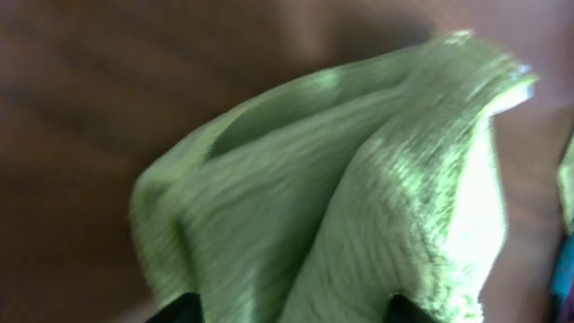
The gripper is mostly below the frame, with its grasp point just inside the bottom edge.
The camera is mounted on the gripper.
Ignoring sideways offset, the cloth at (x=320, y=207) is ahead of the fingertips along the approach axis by 2.2 cm.
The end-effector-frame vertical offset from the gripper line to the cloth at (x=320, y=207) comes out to 2.1 cm up.
